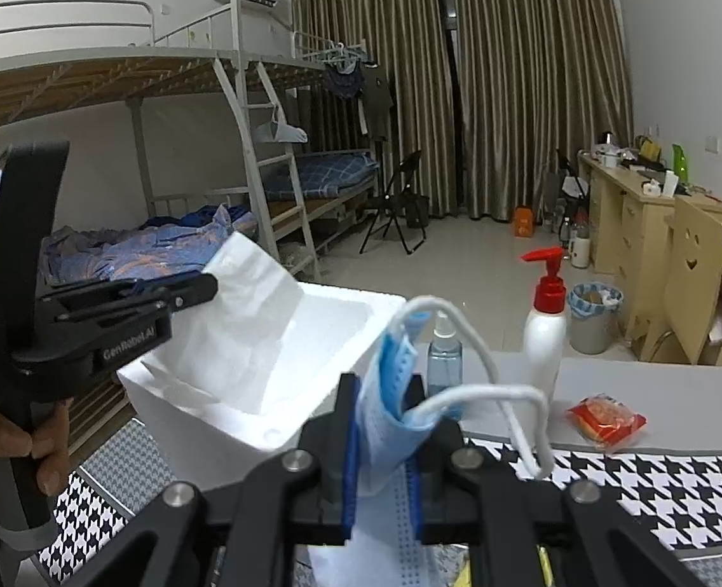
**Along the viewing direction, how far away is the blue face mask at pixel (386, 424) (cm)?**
The depth is 8.0cm.

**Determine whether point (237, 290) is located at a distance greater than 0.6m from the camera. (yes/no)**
No

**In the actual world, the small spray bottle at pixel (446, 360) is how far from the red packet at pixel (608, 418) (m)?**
Best guess: 0.186m.

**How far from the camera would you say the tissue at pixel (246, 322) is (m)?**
That's 0.259m.

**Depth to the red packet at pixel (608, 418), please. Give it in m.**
About 0.327m from the camera.

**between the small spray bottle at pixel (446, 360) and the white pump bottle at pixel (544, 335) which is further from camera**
My answer is the small spray bottle.

